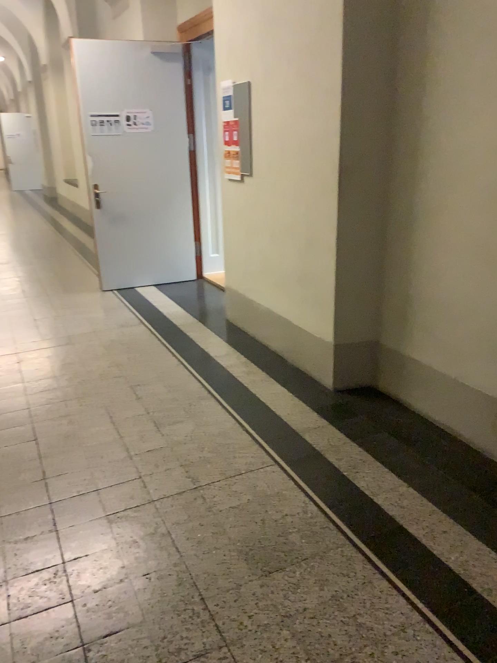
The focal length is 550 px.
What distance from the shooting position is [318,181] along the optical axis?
10.2 ft

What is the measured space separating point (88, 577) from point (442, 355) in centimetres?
192

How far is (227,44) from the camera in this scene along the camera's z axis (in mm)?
3941

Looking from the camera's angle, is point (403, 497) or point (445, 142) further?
point (445, 142)

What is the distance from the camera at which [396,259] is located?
304 cm

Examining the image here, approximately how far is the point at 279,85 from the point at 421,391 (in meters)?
2.00

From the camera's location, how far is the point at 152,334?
4426 millimetres

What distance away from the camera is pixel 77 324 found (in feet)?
15.4

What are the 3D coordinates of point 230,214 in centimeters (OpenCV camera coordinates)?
(-13, -84, 425)

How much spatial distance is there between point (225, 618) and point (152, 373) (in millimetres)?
2079

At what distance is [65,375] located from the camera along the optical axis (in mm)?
3666

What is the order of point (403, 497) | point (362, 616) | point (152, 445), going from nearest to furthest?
1. point (362, 616)
2. point (403, 497)
3. point (152, 445)

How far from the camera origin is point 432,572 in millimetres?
1945

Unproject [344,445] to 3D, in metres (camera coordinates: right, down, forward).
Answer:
(0.49, 0.61, 2.77)

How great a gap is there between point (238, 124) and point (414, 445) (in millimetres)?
2515

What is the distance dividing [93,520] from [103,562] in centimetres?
26

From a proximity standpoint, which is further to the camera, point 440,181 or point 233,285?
point 233,285

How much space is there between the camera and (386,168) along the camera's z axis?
302cm

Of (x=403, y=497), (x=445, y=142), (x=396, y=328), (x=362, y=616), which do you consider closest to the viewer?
(x=362, y=616)

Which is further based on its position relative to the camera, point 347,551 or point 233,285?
point 233,285

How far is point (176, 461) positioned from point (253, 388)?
0.88 metres

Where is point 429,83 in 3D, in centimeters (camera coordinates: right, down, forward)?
(87, -115, 261)

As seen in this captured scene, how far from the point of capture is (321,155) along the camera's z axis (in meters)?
3.06
